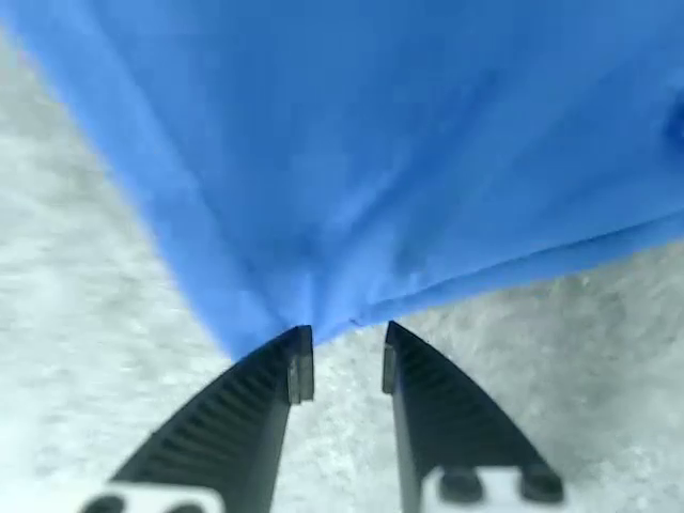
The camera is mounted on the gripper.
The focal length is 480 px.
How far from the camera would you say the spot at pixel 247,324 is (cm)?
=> 15.8 centimetres
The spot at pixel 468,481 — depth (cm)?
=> 7.5 centimetres
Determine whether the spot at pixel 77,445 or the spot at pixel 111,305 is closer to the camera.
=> The spot at pixel 111,305
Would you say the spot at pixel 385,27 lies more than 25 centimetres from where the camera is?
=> Nope
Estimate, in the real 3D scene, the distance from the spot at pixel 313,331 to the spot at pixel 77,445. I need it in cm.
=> 10.6 centimetres
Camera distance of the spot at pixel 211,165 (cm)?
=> 12.9 centimetres
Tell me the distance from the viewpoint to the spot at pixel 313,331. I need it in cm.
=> 16.2 centimetres
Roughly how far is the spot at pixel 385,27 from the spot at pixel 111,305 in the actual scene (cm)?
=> 11.4 centimetres
